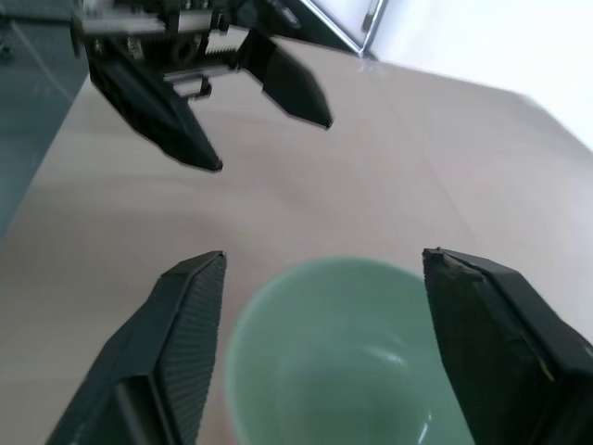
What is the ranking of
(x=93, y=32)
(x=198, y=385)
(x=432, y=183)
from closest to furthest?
1. (x=198, y=385)
2. (x=93, y=32)
3. (x=432, y=183)

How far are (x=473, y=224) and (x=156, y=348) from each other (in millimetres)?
387

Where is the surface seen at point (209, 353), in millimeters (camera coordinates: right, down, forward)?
(-19, 30, 83)

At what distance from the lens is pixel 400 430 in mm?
188

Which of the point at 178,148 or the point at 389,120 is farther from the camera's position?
the point at 389,120

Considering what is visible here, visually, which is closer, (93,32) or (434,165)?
(93,32)

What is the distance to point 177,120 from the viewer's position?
153 millimetres

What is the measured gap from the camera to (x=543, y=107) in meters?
0.753

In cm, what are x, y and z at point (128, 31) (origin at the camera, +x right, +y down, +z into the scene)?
(-7.4, -8.6, 16.4)

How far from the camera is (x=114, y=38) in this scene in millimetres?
161

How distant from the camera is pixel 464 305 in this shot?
0.250ft

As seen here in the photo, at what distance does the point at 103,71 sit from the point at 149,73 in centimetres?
2.2

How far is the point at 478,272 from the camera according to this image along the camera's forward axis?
0.251 feet

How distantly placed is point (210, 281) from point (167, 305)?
1.9 cm

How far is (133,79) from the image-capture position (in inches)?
6.24

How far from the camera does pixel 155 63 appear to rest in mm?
192

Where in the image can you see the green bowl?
(352, 362)
